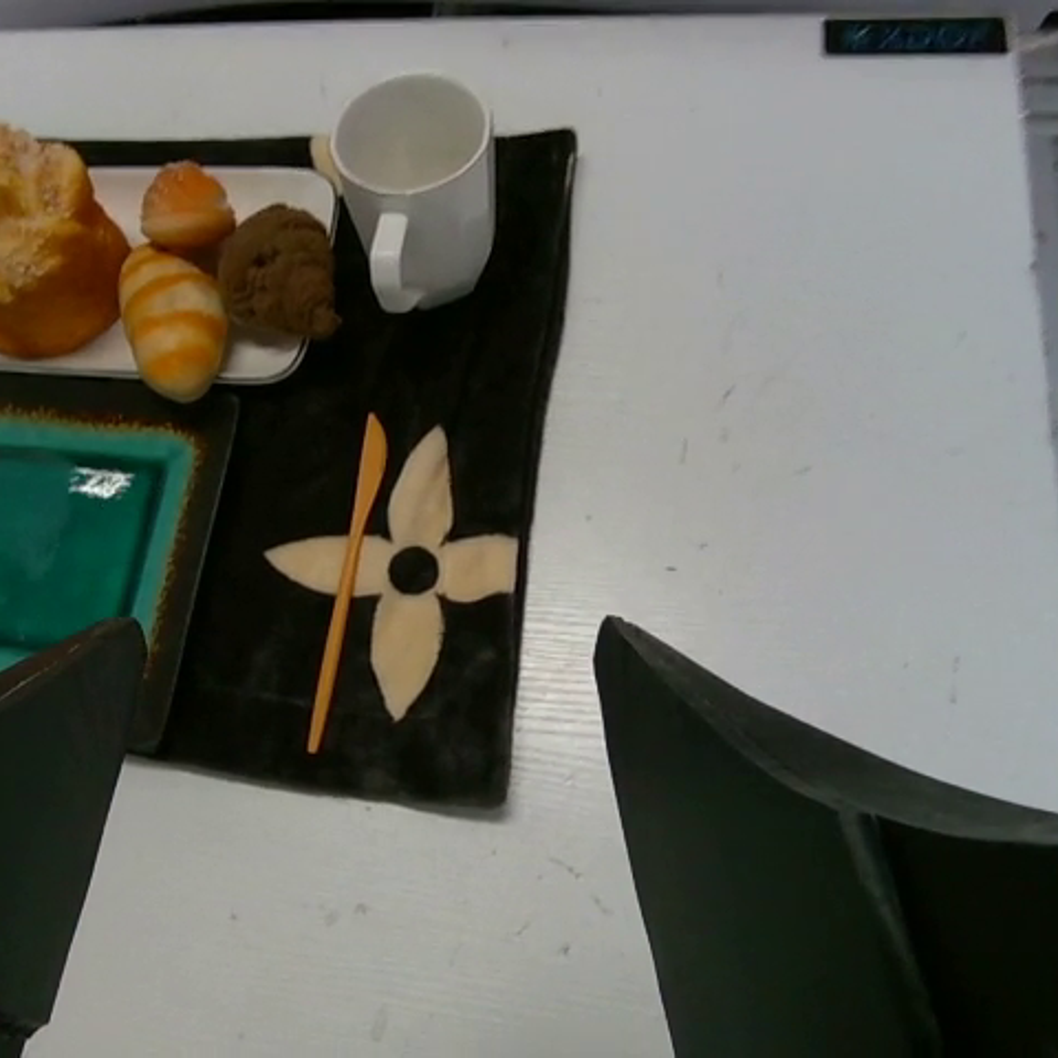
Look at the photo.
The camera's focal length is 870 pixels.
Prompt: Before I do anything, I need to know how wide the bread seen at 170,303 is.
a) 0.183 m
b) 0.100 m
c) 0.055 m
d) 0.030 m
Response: c) 0.055 m

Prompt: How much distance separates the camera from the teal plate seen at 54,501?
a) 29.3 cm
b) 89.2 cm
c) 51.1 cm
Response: c) 51.1 cm

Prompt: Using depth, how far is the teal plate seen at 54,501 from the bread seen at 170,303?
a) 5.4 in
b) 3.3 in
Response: a) 5.4 in

